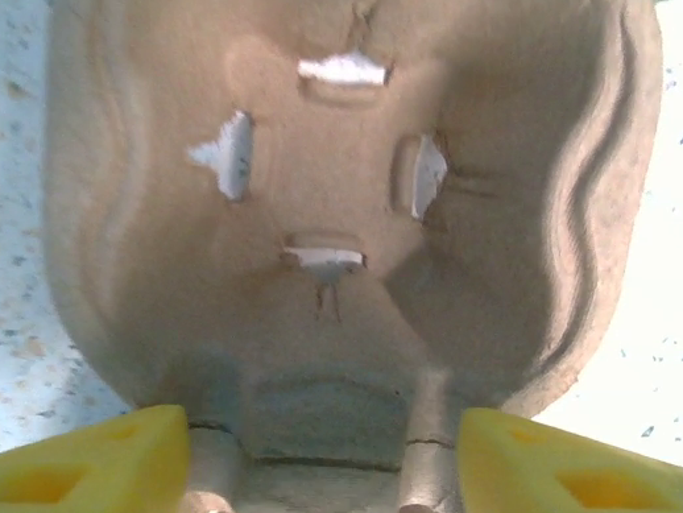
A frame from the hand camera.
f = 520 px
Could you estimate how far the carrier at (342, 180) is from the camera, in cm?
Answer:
13cm
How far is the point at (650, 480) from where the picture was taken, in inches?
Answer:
3in
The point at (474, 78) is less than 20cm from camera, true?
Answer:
yes
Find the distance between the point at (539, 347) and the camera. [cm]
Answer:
10cm
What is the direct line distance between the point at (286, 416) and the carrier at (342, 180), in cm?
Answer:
6cm
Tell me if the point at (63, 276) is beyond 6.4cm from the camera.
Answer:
yes
